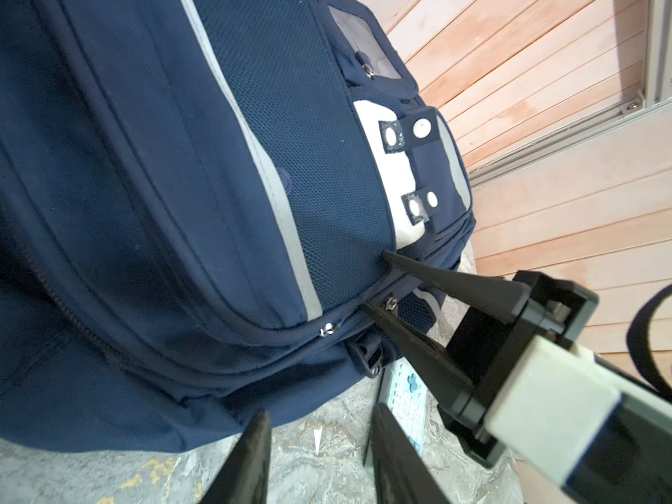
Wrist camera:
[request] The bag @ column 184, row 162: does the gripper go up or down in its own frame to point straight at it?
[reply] up
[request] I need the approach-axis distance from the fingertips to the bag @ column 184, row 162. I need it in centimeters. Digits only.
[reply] 5.3
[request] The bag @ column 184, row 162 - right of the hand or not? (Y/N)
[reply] N.
